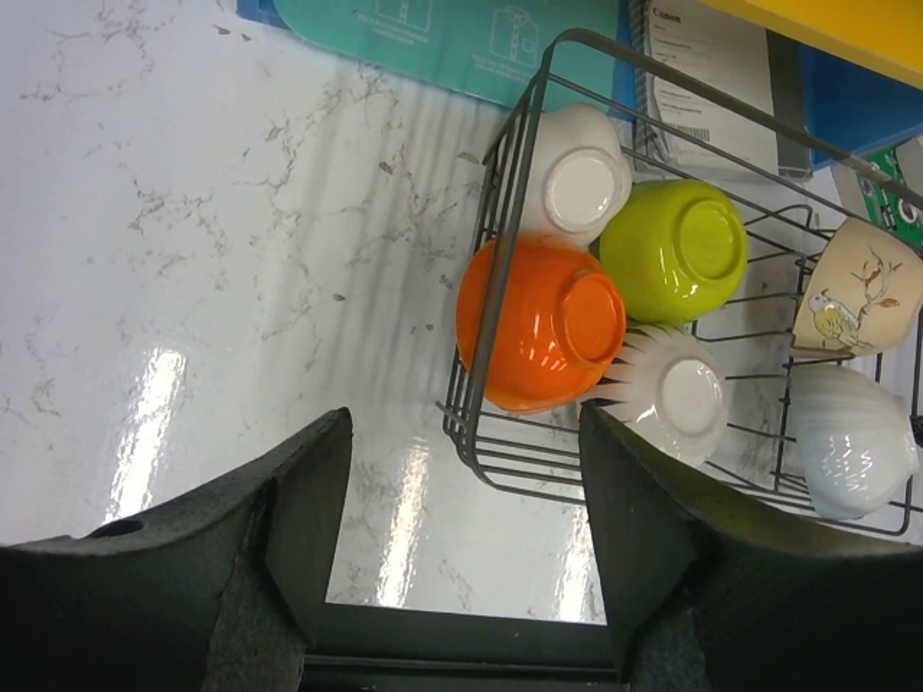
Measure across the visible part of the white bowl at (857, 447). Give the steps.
Real size ≈ 10.5 cm
Edges: (834, 365), (872, 511)
Size in pixels = √((872 - 834)² + (511 - 365)²) = 151 px
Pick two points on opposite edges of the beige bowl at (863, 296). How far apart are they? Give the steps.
Real size ≈ 9.3 cm
Edges: (841, 352), (890, 235)
Size in pixels = √((890 - 841)² + (352 - 235)²) = 127 px
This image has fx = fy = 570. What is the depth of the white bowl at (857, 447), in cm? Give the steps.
Distance = focal length · real size / size in pixels = 570 · 10.5 / 151 = 39.6 cm
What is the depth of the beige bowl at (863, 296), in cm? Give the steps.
Distance = focal length · real size / size in pixels = 570 · 9.3 / 127 = 41.7 cm
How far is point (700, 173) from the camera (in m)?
0.466
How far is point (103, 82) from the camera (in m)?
0.316
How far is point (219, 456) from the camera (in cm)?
32.9
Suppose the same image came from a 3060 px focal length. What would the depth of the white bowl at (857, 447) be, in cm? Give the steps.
Distance = focal length · real size / size in pixels = 3060 · 10.5 / 151 = 212.8 cm
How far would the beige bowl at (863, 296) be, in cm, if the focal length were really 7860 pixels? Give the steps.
Distance = focal length · real size / size in pixels = 7860 · 9.3 / 127 = 575.6 cm
